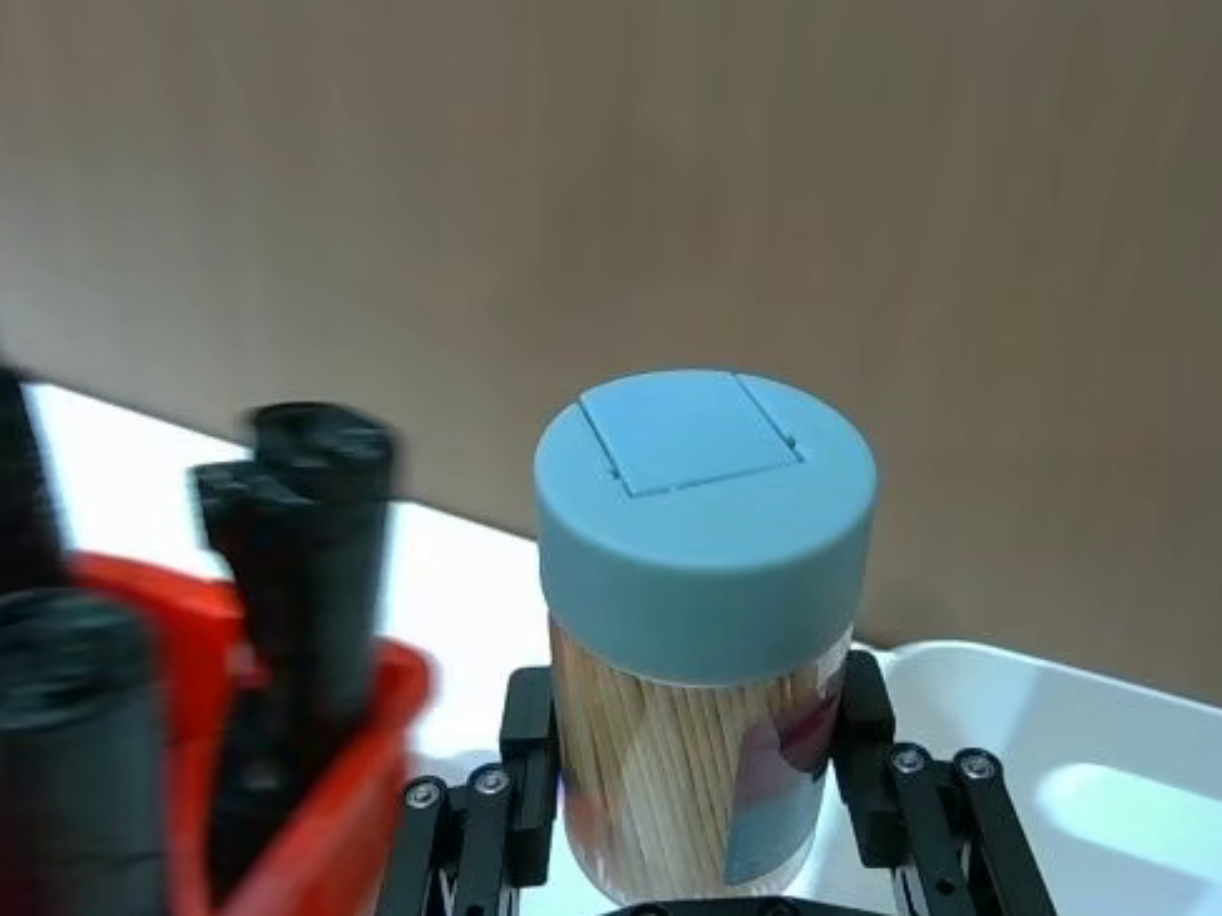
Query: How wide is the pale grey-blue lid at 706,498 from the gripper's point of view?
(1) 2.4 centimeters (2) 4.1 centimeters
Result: 2
